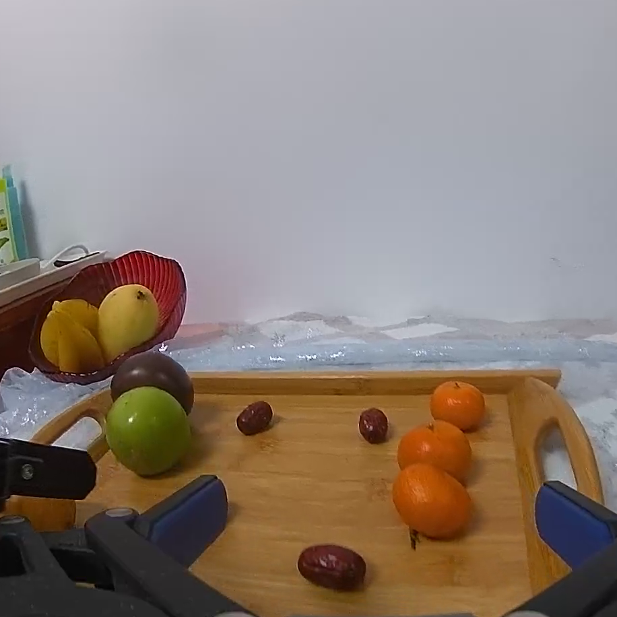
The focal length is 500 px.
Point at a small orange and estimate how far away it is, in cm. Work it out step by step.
Pixel: (431, 500)
Endpoints: (394, 481), (467, 522)
Span in the image = sqrt((467 - 394)**2 + (522 - 481)**2) = 84 px
True span ~ 4.3 cm
Distance = focal length * true span / span in the image = 500 * 4.3 / 84 = 25.6 cm
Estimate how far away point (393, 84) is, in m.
0.603
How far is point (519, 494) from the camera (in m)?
0.274
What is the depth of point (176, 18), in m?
0.589
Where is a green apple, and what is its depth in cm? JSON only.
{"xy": [147, 428], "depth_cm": 29.6}
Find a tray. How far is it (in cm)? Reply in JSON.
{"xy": [304, 482], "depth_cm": 30.4}
